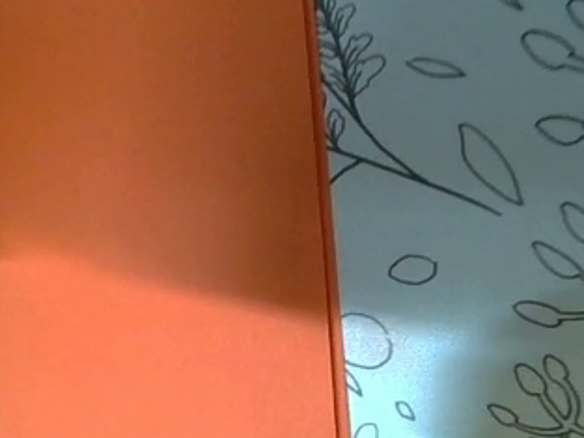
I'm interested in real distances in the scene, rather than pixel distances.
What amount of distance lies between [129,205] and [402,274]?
0.142 ft

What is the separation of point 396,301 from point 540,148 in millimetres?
27

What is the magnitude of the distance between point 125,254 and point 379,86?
50mm

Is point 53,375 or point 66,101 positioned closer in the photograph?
point 66,101

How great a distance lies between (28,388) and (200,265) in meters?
0.051

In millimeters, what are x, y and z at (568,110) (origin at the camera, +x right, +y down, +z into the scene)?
(30, -12, 86)

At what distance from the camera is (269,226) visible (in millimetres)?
105

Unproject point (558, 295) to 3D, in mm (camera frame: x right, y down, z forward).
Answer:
(32, 9, 93)

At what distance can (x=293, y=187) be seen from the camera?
0.332 ft

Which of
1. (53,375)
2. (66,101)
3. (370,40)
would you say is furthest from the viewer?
(53,375)

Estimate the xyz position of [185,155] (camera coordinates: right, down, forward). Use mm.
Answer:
(-16, -9, 106)

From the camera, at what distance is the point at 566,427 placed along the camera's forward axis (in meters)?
0.098

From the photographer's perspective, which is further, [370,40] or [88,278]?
[88,278]

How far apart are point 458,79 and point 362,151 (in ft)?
0.049

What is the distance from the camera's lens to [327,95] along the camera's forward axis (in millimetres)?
95

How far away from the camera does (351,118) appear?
9.5 cm

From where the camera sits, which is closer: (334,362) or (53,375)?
(334,362)

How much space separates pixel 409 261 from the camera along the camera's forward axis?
9.8 cm

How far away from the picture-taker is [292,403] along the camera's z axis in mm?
113

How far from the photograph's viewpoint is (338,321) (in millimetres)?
106

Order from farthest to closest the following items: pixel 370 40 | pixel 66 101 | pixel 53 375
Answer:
pixel 53 375
pixel 66 101
pixel 370 40

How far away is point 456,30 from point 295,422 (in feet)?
0.205

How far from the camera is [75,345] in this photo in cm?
12.8
